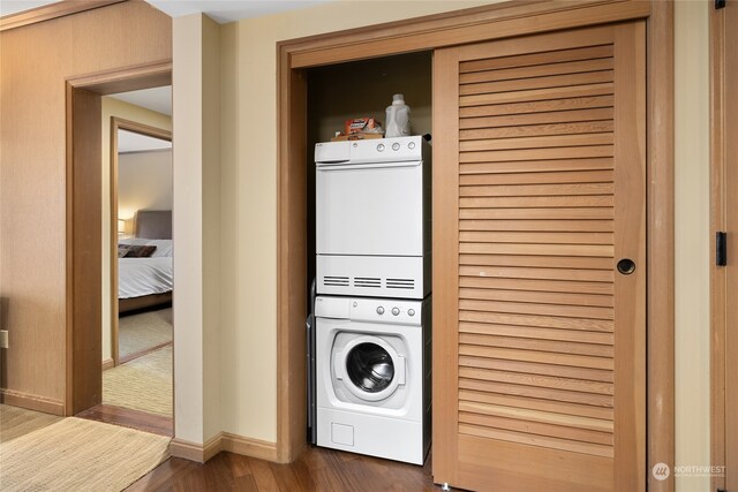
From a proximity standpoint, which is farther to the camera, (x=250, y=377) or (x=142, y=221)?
(x=142, y=221)

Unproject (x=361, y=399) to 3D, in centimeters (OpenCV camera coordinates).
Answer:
(-4, 78, 220)

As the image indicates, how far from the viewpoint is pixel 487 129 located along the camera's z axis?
72.9 inches

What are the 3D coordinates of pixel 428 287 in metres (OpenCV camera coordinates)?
(0.30, 0.21, 2.23)

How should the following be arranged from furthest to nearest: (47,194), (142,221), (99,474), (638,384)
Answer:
(142,221) → (47,194) → (99,474) → (638,384)

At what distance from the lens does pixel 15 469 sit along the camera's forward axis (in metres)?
2.02

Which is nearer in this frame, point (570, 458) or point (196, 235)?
point (570, 458)

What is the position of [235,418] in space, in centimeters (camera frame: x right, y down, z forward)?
(-68, 89, 223)

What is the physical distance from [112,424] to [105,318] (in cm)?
116

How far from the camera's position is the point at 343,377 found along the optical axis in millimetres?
2207

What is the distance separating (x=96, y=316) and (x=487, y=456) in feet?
8.14

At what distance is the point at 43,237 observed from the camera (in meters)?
2.65

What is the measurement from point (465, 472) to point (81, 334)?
238cm

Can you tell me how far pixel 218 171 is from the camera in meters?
2.22

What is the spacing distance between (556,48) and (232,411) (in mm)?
2246

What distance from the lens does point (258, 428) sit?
219cm

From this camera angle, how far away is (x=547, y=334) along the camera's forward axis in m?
1.77

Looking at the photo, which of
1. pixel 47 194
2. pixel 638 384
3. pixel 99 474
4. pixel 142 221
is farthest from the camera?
pixel 142 221

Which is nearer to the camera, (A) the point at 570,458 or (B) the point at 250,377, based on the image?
(A) the point at 570,458

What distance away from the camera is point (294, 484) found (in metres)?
1.95

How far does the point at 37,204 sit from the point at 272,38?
5.98 ft

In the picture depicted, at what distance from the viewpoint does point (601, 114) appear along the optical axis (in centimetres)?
170

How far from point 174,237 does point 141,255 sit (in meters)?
4.81
